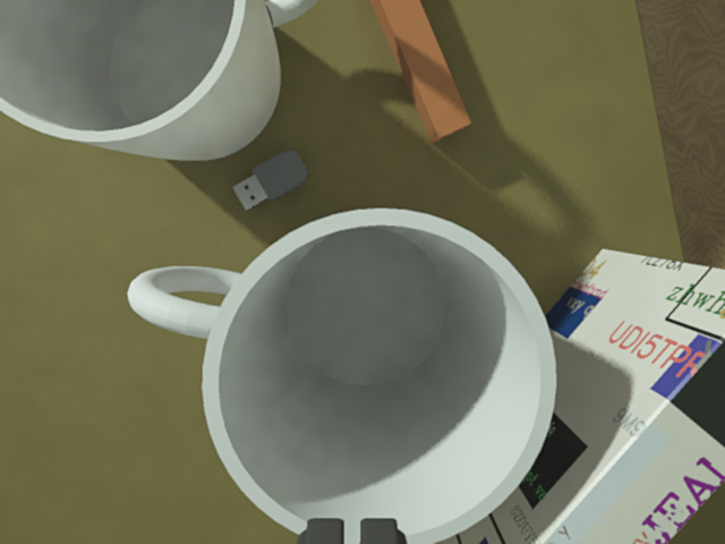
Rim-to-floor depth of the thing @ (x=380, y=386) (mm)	117 mm
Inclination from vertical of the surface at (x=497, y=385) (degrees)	2 deg
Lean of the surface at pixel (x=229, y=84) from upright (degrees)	0 deg
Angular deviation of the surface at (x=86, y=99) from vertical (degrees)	2 deg
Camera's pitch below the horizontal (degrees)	83 deg
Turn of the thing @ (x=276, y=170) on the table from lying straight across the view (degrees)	29 deg
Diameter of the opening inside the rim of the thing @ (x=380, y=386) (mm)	86 mm
